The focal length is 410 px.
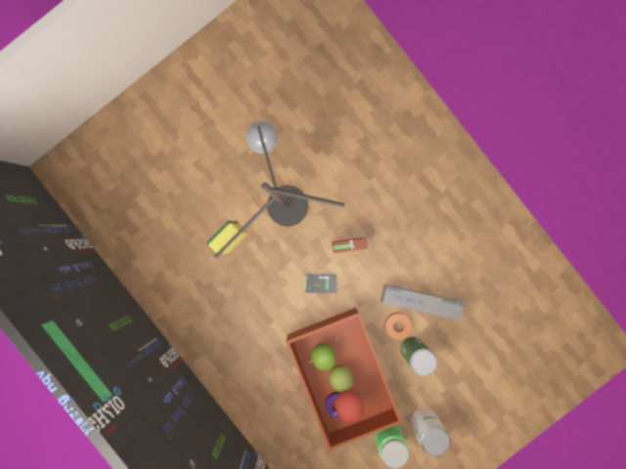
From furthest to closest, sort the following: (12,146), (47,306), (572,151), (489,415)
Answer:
(572,151) → (489,415) → (12,146) → (47,306)

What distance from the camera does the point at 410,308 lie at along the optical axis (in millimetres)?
1065

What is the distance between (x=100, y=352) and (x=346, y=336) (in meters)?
0.594

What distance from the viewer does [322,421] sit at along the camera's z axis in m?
1.063

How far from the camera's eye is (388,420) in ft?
3.451

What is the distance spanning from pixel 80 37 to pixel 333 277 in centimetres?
79.4

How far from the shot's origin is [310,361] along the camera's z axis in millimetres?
1103

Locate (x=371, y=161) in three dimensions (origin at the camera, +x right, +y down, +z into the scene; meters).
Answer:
(0.157, -0.197, 1.099)

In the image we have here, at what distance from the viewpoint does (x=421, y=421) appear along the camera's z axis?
1.045 meters

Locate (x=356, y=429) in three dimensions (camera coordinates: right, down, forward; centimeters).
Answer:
(11.5, 51.4, 107.1)

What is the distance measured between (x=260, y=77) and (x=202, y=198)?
36.3 cm

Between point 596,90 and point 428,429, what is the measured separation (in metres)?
1.846

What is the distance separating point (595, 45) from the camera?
194.2 centimetres

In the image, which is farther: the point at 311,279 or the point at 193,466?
the point at 311,279

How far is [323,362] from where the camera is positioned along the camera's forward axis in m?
1.034

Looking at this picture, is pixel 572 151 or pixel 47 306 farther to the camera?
pixel 572 151

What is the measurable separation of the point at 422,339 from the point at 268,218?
1.745 feet

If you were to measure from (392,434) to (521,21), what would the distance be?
1.952 metres

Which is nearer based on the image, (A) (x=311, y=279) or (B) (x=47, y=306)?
(B) (x=47, y=306)

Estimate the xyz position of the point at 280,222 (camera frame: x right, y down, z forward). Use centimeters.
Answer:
(-8.8, -3.3, 108.7)

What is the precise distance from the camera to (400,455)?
98.1 centimetres

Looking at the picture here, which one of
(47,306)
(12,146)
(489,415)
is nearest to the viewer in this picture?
(47,306)

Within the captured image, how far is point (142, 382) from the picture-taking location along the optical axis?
0.885 m
